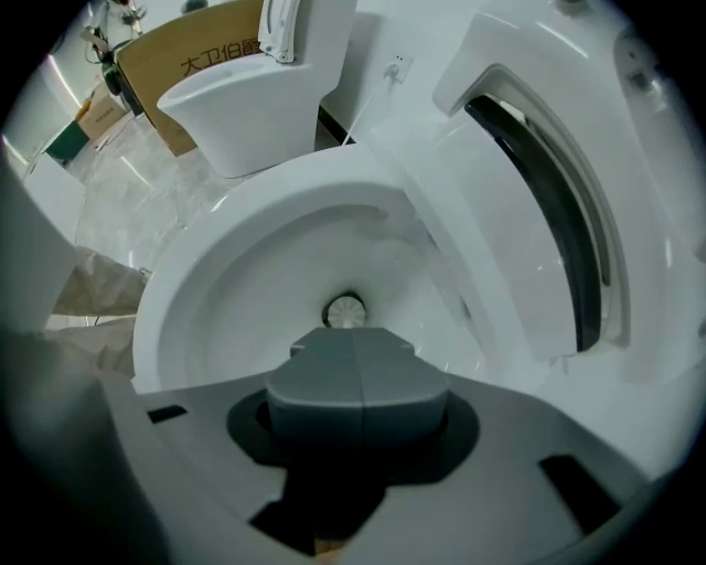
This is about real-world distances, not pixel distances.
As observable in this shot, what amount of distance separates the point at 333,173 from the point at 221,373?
0.325m

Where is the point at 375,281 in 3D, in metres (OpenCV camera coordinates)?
(0.046, 0.001, 0.349)

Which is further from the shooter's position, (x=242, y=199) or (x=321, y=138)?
(x=321, y=138)

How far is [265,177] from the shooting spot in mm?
154

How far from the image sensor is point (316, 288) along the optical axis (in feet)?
1.086

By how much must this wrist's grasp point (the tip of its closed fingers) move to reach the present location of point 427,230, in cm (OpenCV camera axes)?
(9.9, -11.7, 8.6)

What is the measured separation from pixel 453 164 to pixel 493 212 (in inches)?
2.61

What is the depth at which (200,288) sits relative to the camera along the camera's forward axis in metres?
0.138

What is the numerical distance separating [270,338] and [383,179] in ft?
1.076

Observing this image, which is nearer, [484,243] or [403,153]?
[484,243]

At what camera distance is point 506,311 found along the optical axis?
14.3cm

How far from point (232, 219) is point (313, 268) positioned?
0.172 metres

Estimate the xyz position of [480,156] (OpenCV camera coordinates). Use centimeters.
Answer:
(12.7, -12.6, 11.9)

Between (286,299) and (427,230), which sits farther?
(286,299)

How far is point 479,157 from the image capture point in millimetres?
120

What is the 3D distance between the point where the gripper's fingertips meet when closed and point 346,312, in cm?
28.5

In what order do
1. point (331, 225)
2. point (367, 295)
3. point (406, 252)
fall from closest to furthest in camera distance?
point (331, 225), point (406, 252), point (367, 295)

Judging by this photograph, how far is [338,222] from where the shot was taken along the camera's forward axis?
25.3 centimetres

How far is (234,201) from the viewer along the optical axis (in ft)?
0.464

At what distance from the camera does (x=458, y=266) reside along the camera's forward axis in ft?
0.537

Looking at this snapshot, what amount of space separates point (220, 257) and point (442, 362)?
1.077ft

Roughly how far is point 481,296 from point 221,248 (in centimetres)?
27.3

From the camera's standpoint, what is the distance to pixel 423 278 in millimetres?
290

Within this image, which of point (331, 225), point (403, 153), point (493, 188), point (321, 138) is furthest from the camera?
point (321, 138)

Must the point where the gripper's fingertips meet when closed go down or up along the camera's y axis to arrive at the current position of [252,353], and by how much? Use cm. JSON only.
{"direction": "down", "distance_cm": 7.8}

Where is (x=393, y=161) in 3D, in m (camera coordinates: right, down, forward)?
(0.048, -0.147, 0.175)

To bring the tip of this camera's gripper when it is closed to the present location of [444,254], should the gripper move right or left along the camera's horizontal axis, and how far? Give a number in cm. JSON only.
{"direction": "right", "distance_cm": 11.0}
